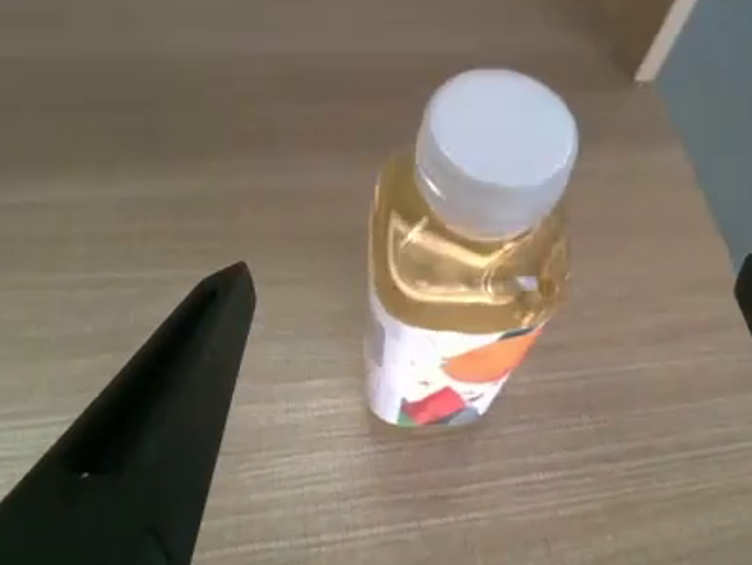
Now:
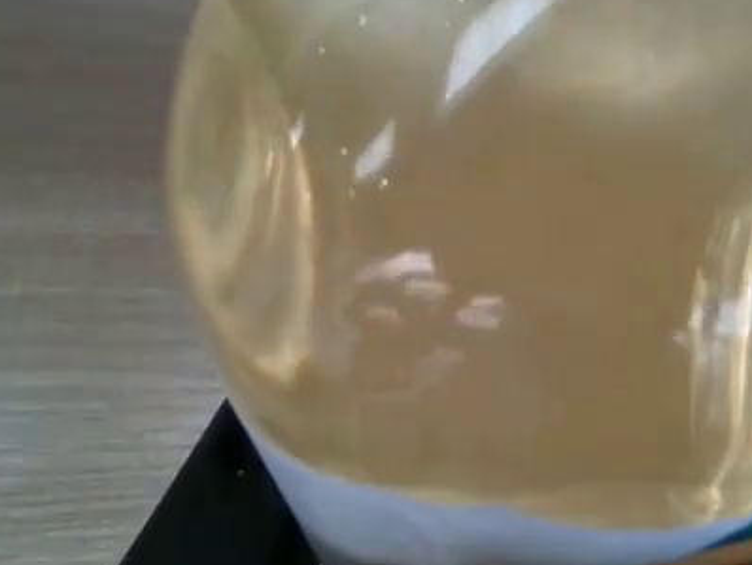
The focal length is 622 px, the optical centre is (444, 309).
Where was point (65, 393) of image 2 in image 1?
[150, 268]
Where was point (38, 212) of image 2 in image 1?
[124, 166]
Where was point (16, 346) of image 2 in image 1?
[120, 243]
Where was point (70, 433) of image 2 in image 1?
[156, 289]
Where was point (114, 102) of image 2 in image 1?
[163, 95]
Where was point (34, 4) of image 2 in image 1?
[108, 38]
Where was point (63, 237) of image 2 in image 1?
[140, 179]
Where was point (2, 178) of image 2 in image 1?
[101, 148]
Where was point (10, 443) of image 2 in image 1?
[123, 295]
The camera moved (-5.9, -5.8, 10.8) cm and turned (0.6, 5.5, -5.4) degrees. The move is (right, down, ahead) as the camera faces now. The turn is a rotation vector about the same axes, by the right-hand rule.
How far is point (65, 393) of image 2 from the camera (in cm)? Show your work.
Match in image 1: (150, 268)
Lens distortion: small
Corrected for the turn = (150, 268) rotated by (-0.6, -5.5, 5.4) degrees = (79, 241)
Disparity in y = 241 - 393 = -152 px
Pixels from centre = 241 - 309 = -68 px
Depth = (focal length * move down - pixels from centre * move ahead) / disparity = (622 * (-5.8) - (-68) * 10.8) / (-152) = (-3607.6 - (-734.4)) / (-152) = -2873.2 / (-152) = 18.9 cm
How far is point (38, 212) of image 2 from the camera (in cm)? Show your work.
Match in image 1: (124, 166)
Lens distortion: small
Corrected for the turn = (124, 166) rotated by (-0.6, -5.5, 5.4) degrees = (61, 131)
Disparity in y = 131 - 212 = -81 px
Pixels from centre = 131 - 309 = -178 px
Depth = (focal length * move down - pixels from centre * move ahead) / disparity = (622 * (-5.8) - (-178) * 10.8) / (-81) = (-3607.6 - (-1922.4)) / (-81) = -1685.2 / (-81) = 20.8 cm
